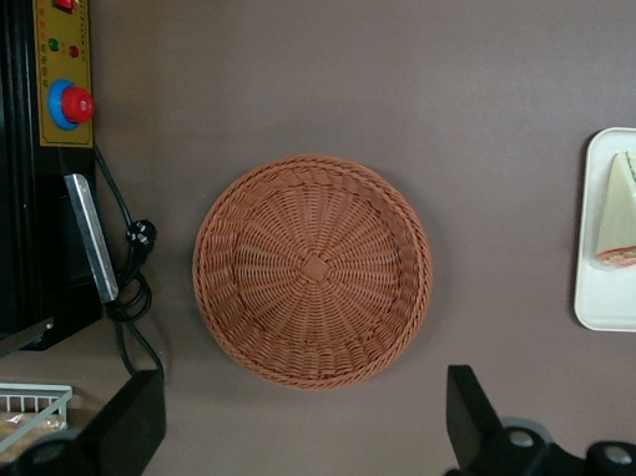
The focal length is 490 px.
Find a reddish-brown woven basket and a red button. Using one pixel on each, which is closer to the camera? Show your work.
Reddish-brown woven basket: pixel (312, 271), depth ≈ 63.3 cm
Red button: pixel (75, 105), depth ≈ 55.4 cm
Compare the depths: 55.4 < 63.3
Answer: red button
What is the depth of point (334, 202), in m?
0.62
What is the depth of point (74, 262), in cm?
57.7
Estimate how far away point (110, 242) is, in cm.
64.8
